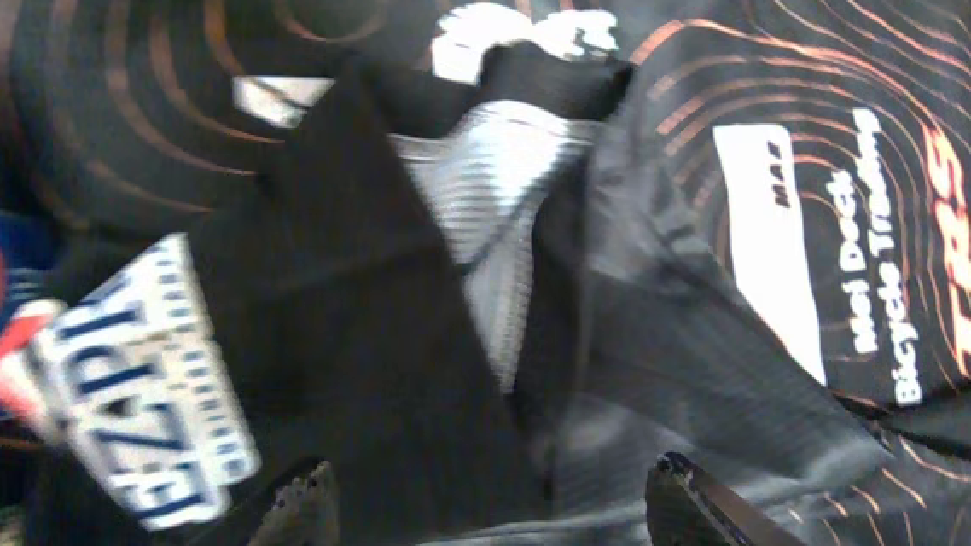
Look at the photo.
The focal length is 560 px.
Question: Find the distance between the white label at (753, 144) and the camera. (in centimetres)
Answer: The camera is 16.3 centimetres from the white label at (753, 144).

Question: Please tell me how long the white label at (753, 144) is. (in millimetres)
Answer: That's around 65 millimetres.

